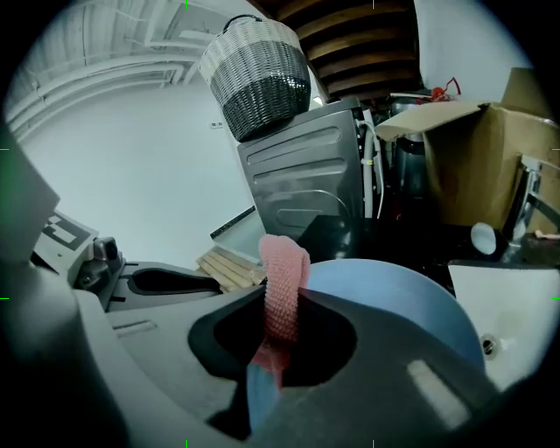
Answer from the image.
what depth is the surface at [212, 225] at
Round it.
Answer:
1.8 meters
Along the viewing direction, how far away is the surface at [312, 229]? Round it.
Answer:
0.3 meters
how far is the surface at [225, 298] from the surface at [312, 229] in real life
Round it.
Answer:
0.3 meters
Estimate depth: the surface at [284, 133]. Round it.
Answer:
0.4 meters
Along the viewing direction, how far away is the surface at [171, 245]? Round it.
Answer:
1.4 meters
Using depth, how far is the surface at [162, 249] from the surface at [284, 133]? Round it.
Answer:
1.8 meters
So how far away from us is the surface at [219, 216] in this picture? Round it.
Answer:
1.8 meters
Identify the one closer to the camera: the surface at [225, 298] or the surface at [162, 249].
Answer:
the surface at [225, 298]
